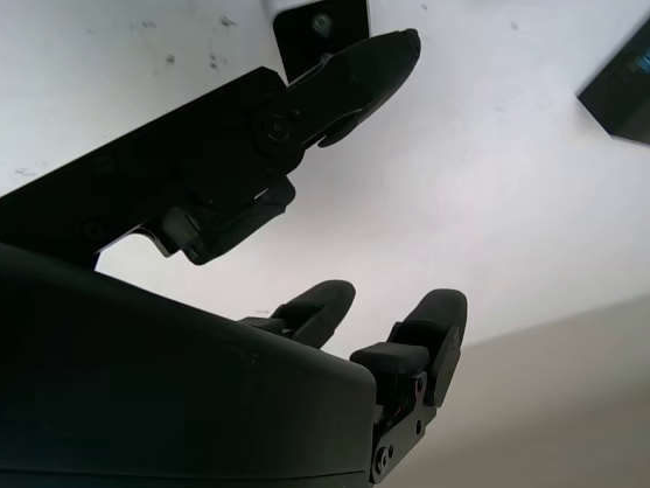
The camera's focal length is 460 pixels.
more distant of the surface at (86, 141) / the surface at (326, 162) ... The surface at (326, 162)
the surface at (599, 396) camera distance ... 84 cm
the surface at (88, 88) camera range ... 21 cm
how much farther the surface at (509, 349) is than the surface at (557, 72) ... 47 cm
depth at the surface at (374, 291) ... 45 cm
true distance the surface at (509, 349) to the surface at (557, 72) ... 57 cm
